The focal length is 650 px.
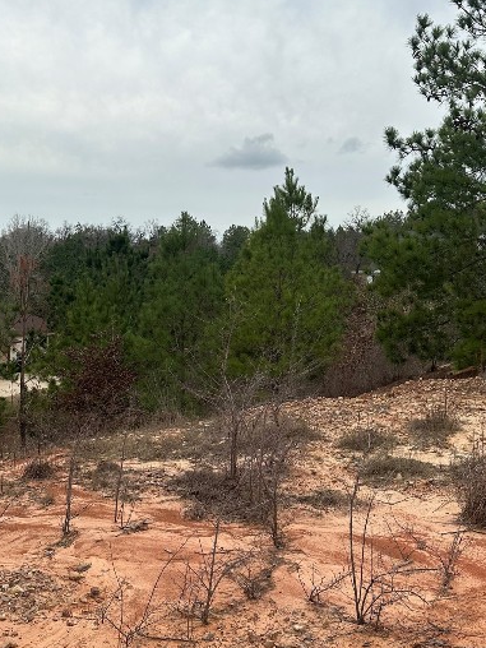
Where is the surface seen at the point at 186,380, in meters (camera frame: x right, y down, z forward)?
(-1.23, 1.24, 14.54)

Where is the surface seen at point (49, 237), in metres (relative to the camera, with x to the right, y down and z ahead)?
(-13.30, -5.95, 45.32)

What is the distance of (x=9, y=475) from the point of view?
277 inches

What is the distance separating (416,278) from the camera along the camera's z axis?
482 inches

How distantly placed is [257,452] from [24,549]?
95.0 inches

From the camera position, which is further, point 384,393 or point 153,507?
point 384,393

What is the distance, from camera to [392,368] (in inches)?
622

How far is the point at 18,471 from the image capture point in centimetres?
717

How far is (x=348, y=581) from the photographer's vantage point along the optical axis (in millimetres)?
4265

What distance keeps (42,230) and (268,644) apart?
4873 cm

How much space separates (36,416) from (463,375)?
8.35 meters

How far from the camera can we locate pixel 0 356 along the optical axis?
46.6 feet

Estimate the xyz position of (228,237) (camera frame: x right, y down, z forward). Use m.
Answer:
(-0.86, -5.38, 40.62)

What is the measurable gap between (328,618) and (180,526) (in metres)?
1.76

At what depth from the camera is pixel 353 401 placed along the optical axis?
11071 millimetres

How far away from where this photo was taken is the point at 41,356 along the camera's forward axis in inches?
562

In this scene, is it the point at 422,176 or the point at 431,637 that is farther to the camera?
the point at 422,176

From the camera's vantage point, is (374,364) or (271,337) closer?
(271,337)

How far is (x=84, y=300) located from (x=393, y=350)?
23.0ft

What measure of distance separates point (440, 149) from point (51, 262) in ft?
80.0

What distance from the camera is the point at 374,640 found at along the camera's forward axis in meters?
3.45

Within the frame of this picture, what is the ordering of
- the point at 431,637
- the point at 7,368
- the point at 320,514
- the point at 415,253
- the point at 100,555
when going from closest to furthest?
the point at 431,637 → the point at 100,555 → the point at 320,514 → the point at 415,253 → the point at 7,368

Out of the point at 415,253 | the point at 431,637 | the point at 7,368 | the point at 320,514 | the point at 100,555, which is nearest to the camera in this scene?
the point at 431,637
